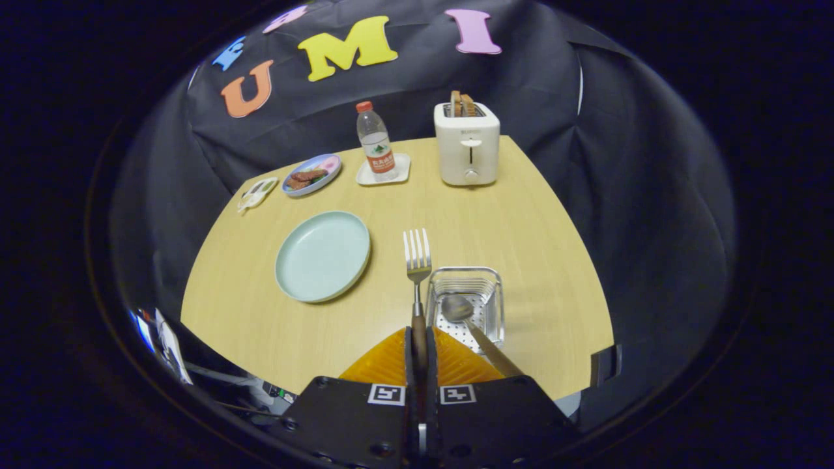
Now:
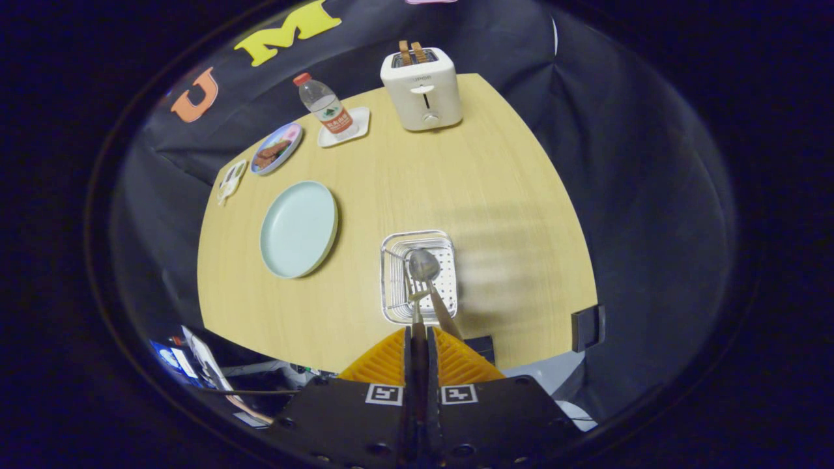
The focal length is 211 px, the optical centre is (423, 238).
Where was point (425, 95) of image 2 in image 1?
[471, 149]
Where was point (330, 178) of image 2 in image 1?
[365, 214]
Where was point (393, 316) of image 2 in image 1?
hidden
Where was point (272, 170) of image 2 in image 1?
[304, 195]
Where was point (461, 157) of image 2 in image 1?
[495, 213]
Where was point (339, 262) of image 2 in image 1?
[362, 297]
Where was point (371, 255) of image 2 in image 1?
[398, 296]
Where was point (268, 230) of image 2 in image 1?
[288, 250]
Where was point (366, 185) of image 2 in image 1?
[402, 227]
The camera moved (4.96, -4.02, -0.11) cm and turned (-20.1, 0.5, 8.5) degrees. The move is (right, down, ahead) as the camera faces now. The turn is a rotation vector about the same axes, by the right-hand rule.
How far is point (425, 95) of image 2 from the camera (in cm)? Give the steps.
In image 1: (471, 149)
Lens distortion: too large to triangulate
Depth by eye ≈ 26.9 cm
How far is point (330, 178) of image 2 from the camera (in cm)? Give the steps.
In image 1: (365, 214)
Lens distortion: too large to triangulate
Depth by eye ≈ 40.0 cm
